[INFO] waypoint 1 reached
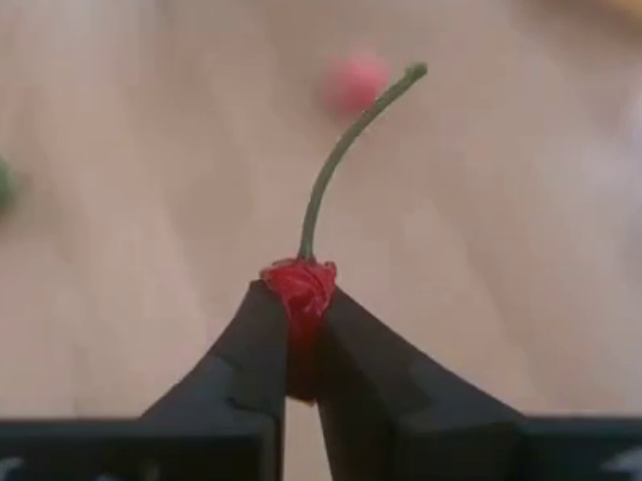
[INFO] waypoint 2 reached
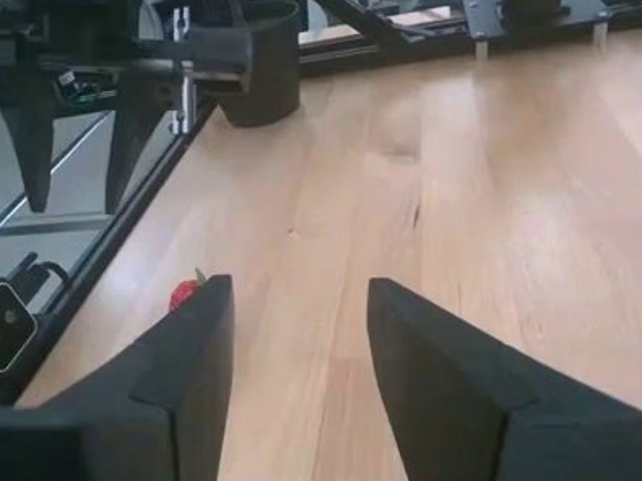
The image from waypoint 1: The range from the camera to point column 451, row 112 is 34.0 centimetres.
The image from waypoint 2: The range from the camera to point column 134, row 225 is 45.5 centimetres.
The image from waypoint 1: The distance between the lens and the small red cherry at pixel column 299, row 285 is 9.6 centimetres.
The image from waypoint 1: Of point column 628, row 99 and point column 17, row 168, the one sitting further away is point column 628, row 99.
